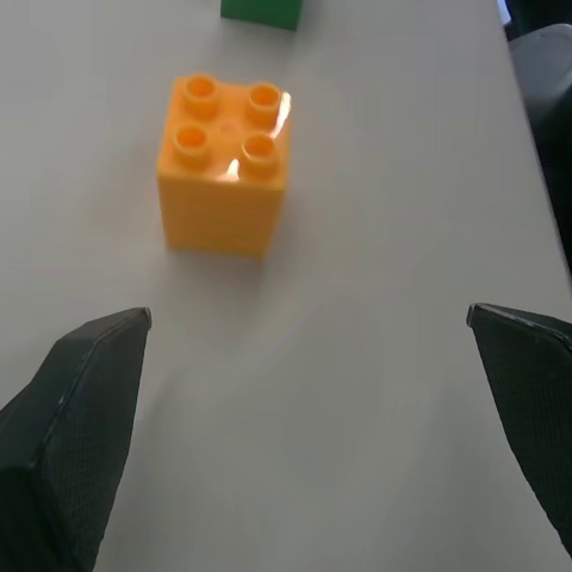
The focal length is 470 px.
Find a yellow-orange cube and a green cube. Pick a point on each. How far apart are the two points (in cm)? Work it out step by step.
Yellow-orange cube: pixel (225, 145), depth ≈ 11.0 cm
Green cube: pixel (286, 18), depth ≈ 17.9 cm
Difference in the image plane ≈ 7.3 cm
Depth difference = 17.9 − 11.0 = 6.9 cm
Straight-line distance = √(difference in the image plane² + depth difference²) = √(7.3² + 6.9²) = 10.0 cm
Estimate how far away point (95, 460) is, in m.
0.070
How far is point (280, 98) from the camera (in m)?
0.114
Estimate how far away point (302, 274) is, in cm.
13.5
